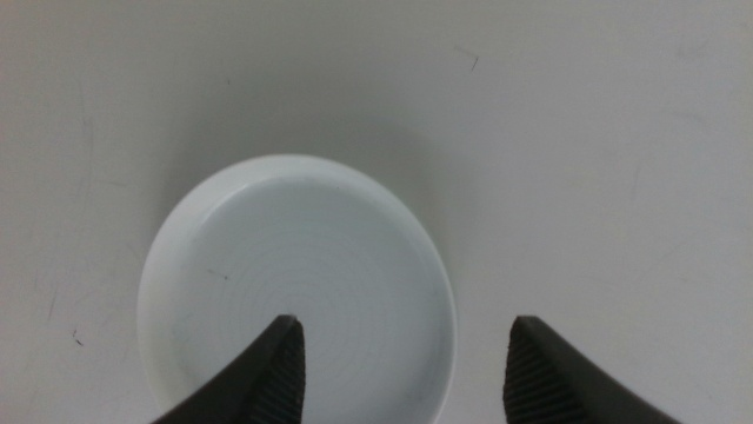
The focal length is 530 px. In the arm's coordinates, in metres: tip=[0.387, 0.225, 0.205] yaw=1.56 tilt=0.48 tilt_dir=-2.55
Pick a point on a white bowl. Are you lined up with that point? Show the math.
White bowl: pixel (288, 239)
Going straight down, the gripper lands at: (483, 282)
Offset right in the image ≈ -0.107 m
Offset up in the image ≈ 0.022 m
Image right, in the arm's axes = (cos(yaw), sin(yaw)) = (cos(1.56), sin(1.56)) = (0.011, 1.000)
Image up, in the arm's axes = (-sin(yaw), cos(yaw)) = (-1.000, 0.011)
Move = offset right * image right + offset up * image up = -0.107 * (0.011, 1.000) + 0.022 * (-1.000, 0.011) = (-0.023, -0.107) m
Goal = tip + move = (0.387, 0.225) + (-0.023, -0.107) = (0.364, 0.118) m
Distance to move = sqrt((-0.023)^2 + (-0.107)^2) = 0.109 m
Lined up (within 0.02 m)? 0.109 >= 0.02, so no
